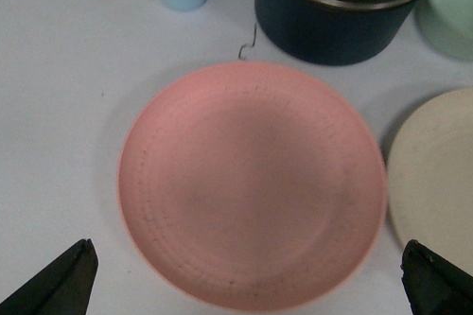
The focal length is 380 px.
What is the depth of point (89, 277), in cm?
9.6
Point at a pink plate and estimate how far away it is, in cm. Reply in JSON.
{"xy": [252, 174], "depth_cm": 37.1}
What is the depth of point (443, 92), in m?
0.42
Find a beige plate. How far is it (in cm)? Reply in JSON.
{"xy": [449, 155], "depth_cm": 37.5}
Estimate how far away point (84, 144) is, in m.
0.39
